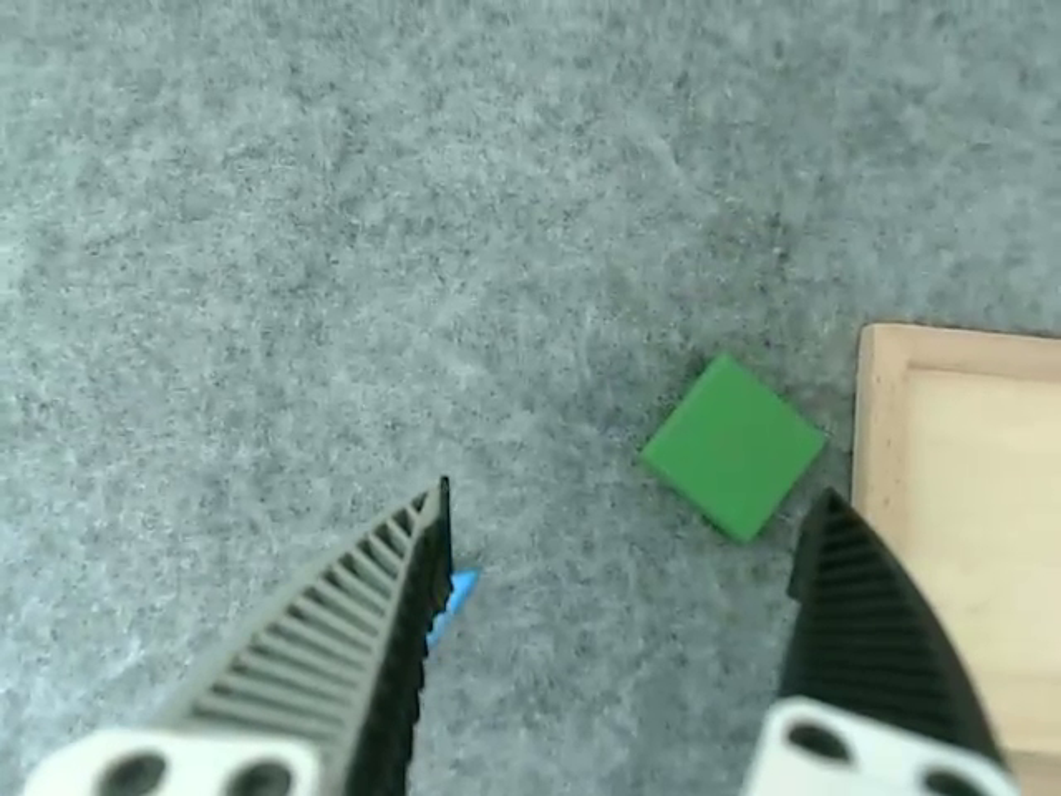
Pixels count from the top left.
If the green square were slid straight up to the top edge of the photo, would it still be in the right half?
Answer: yes
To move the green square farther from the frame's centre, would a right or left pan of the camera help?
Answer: left
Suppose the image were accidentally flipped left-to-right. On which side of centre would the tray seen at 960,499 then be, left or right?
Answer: left
